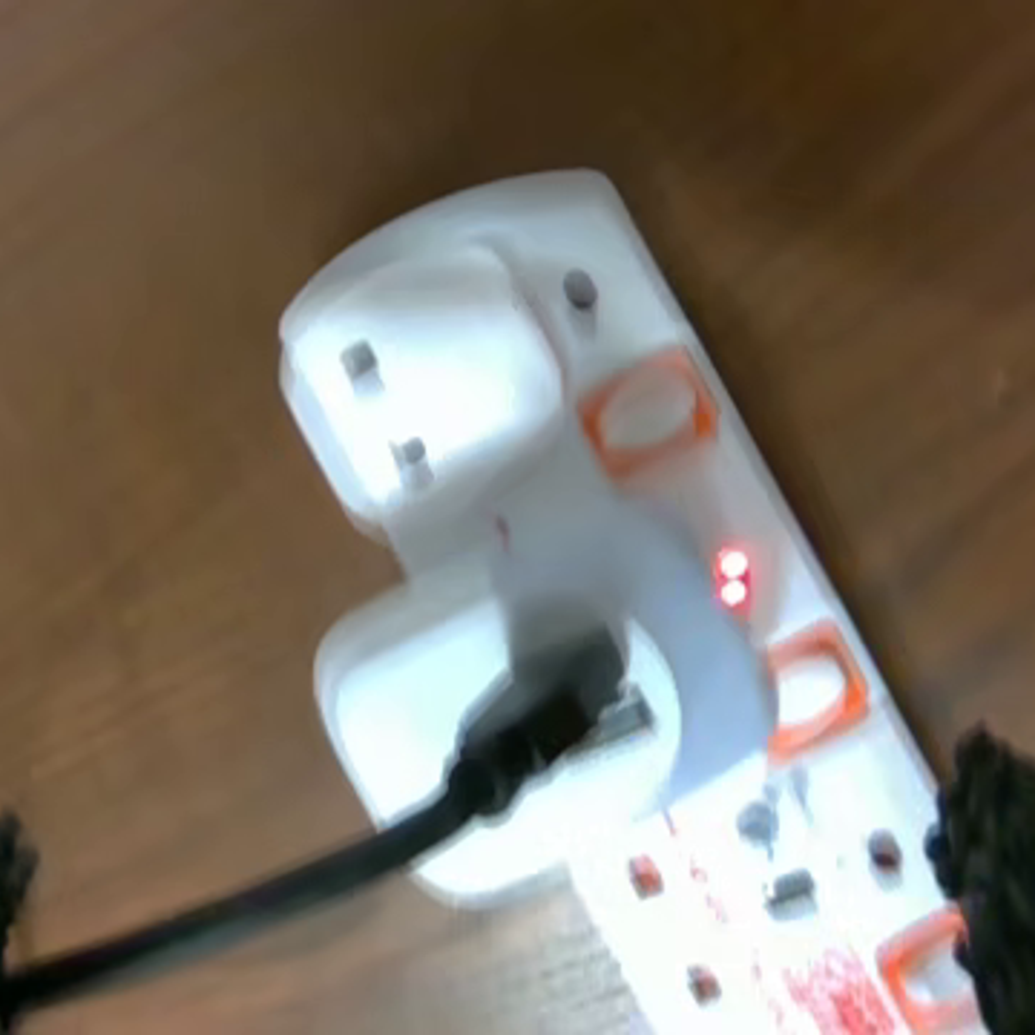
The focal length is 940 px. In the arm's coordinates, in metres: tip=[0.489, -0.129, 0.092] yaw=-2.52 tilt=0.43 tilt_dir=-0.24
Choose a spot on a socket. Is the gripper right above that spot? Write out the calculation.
Socket: pixel (679, 547)
Spot straight below the gripper: (439, 848)
Error right in the image ≈ 0.022 m
Error up in the image ≈ 0.025 m
Image right, in the arm's axes = (cos(yaw), sin(yaw)) = (cos(-2.52), sin(-2.52)) = (-0.813, -0.582)
Image up, in the arm's axes = (-sin(yaw), cos(yaw)) = (0.582, -0.813)
Move = error right × image right + error up × image up = 0.022 × (-0.813, -0.582) + 0.025 × (0.582, -0.813) = (-0.003, -0.033) m
Goal = tip + move = (0.489, -0.129) + (-0.003, -0.033) = (0.486, -0.162) m
Length of the move = √((-0.003)² + (-0.033)²) = 0.033 m
Lined up (within 0.02 m)? 0.033 ≥ 0.02, so no
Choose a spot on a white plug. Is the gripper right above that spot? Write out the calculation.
White plug: pixel (421, 375)
Spot straight below the gripper: (439, 848)
Error right in the image ≈ -0.024 m
Error up in the image ≈ 0.051 m
Image right, in the arm's axes = (cos(yaw), sin(yaw)) = (cos(-2.52), sin(-2.52)) = (-0.813, -0.582)
Image up, in the arm's axes = (-sin(yaw), cos(yaw)) = (0.582, -0.813)
Move = error right × image right + error up × image up = -0.024 × (-0.813, -0.582) + 0.051 × (0.582, -0.813) = (0.049, -0.027) m
Goal = tip + move = (0.489, -0.129) + (0.049, -0.027) = (0.538, -0.156) m
Length of the move = √(0.049² + (-0.027)²) = 0.056 m
Lined up (within 0.02 m)? 0.056 ≥ 0.02, so no
